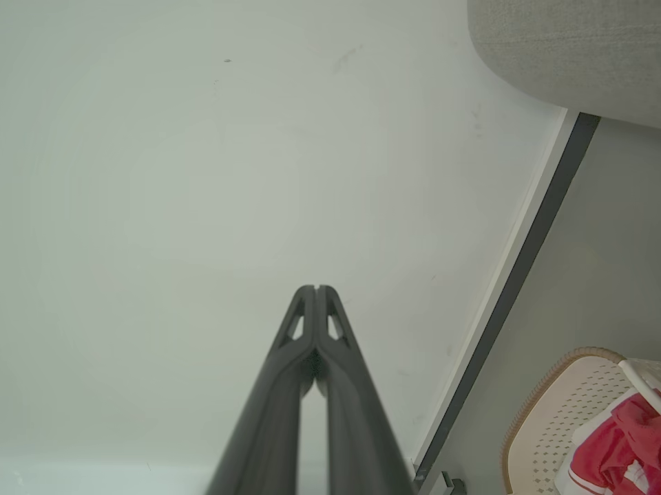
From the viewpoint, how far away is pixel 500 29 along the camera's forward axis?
1.006 feet

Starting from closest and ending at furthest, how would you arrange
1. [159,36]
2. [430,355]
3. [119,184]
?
[159,36], [119,184], [430,355]

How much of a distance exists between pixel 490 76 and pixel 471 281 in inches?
14.57

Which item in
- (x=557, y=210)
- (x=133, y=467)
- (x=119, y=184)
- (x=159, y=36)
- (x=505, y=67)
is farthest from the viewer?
(x=133, y=467)

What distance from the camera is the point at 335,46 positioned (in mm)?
487

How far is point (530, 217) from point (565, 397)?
1.039ft

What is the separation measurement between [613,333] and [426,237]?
1.059 feet

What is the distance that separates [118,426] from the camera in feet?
2.684

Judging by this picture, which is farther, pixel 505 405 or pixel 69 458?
pixel 69 458

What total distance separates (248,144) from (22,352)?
678 millimetres

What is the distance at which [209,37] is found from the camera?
46.8cm

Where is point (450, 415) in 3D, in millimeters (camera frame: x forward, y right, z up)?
(877, 324, -454)

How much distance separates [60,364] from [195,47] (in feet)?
2.344

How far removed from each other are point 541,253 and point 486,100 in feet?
1.055

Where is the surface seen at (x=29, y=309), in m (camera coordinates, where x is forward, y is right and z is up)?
(0.631, -0.600, -0.123)

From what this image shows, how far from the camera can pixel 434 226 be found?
62.8 centimetres

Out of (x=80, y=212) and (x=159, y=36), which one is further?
(x=80, y=212)

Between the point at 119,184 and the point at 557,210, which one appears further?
the point at 557,210

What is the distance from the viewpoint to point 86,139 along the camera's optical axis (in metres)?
0.508

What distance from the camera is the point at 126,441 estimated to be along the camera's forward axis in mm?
846

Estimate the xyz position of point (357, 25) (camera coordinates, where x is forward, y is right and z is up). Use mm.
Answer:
(478, 36, 301)

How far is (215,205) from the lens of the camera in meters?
0.575

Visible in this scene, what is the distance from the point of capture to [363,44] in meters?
0.489
